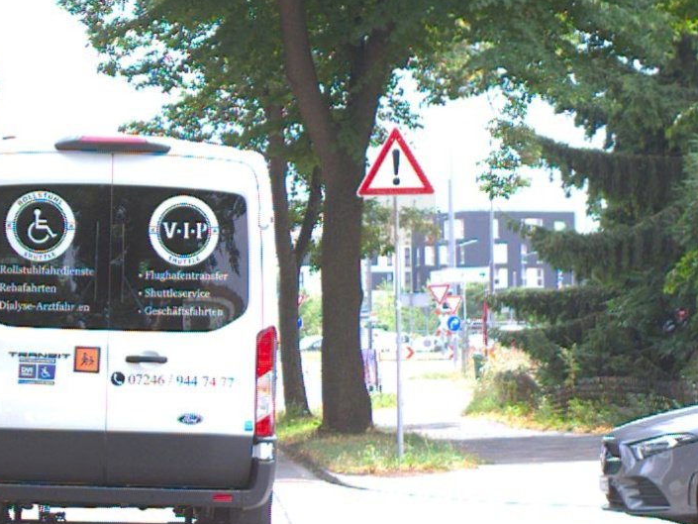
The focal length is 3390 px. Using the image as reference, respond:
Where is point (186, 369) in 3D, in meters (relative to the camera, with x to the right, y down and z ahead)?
(-0.90, 0.60, 18.78)

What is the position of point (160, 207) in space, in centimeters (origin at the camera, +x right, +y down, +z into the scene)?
(-104, -30, 1885)

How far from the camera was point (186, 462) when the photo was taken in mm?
18684

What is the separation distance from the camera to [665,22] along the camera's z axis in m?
41.5

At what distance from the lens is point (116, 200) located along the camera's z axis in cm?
1886

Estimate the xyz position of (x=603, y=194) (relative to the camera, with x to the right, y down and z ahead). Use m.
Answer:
(5.26, -1.39, 70.62)

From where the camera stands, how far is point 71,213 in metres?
18.8

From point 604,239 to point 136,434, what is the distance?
4902cm

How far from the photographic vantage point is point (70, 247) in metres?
18.8

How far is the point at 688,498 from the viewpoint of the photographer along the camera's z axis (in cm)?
2306

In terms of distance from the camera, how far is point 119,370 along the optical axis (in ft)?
61.5

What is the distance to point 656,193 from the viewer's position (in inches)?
2716

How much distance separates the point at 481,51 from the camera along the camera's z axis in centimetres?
5013
